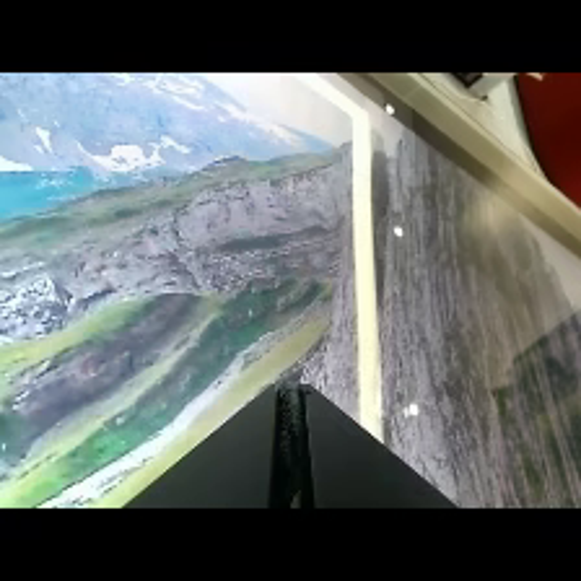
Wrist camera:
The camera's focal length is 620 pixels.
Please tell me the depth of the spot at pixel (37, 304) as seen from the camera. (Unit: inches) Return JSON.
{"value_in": 14.3}
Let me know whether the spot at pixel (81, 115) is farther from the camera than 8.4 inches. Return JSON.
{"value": true}
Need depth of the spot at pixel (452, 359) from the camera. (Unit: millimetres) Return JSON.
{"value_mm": 644}
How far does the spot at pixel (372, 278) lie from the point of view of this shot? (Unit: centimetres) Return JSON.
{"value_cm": 60.6}
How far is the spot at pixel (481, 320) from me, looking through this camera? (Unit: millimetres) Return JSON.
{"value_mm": 719}
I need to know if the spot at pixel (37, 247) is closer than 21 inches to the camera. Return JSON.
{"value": true}
